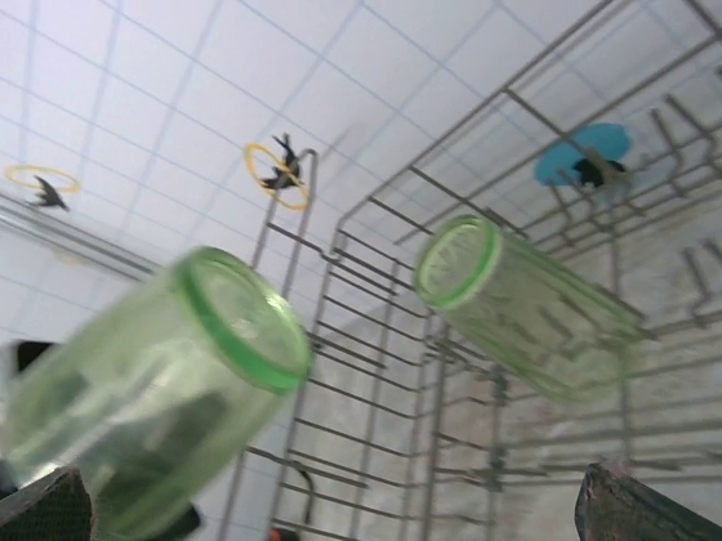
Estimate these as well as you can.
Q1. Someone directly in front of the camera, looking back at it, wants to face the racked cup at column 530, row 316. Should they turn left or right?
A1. left

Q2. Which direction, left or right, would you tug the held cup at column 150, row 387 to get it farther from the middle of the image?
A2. left

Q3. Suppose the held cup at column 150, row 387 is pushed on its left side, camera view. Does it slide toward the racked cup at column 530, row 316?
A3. yes

